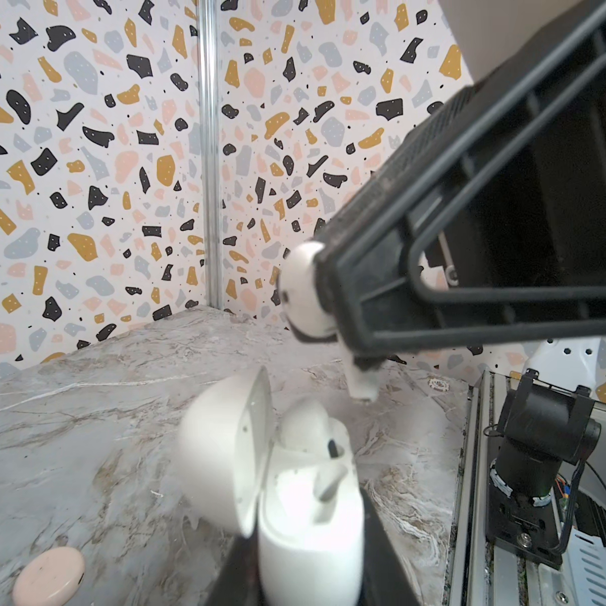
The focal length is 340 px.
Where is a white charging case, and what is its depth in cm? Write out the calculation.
Pixel: (262, 476)
Opposite edges: (235, 532), (350, 442)
Span in pixels = sqrt((350 - 235)^2 + (532 - 442)^2) = 146 px
True span: about 3.1 cm
Depth = focal length * true span / span in pixels = 340 * 3.1 / 146 = 7.2 cm
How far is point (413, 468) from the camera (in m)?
0.459
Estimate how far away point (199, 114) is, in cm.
83.8
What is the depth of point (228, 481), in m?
0.064
